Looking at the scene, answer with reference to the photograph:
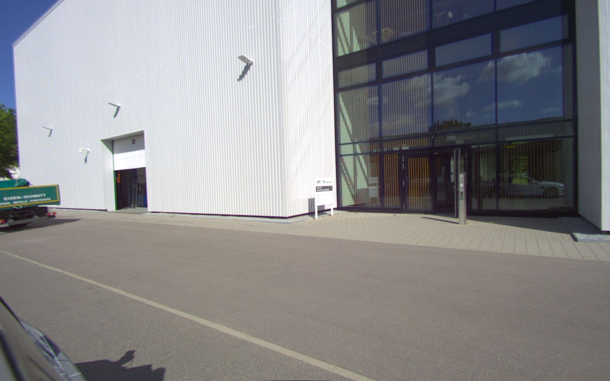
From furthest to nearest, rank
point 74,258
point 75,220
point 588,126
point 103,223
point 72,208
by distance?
1. point 72,208
2. point 75,220
3. point 103,223
4. point 588,126
5. point 74,258

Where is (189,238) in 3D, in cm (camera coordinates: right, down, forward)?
(-315, 136, 899)

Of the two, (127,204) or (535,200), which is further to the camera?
(127,204)

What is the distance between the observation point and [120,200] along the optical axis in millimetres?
23055

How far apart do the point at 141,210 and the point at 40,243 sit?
10718 mm

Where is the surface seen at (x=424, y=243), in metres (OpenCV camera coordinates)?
(2.71, 1.15, 6.88)

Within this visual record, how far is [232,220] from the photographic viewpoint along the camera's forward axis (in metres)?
12.3

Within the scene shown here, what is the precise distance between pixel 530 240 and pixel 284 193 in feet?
24.0

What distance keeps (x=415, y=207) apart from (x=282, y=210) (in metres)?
7.07

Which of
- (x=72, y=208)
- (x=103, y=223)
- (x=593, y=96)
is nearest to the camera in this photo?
(x=593, y=96)

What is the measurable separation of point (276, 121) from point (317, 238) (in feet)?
17.3

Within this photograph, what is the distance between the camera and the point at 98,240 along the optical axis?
9454 mm

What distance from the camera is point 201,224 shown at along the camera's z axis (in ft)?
38.6

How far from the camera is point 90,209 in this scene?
2083cm

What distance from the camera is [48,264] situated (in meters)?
6.80

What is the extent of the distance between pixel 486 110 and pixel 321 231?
24.3ft

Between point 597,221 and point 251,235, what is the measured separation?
28.9 ft

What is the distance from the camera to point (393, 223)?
32.8 feet

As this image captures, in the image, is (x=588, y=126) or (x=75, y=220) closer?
(x=588, y=126)

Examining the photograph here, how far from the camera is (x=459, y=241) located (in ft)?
23.1

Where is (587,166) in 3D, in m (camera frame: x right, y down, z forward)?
(8.21, -0.63, 9.06)

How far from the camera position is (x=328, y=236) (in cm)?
832

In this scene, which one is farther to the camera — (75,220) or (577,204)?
(75,220)
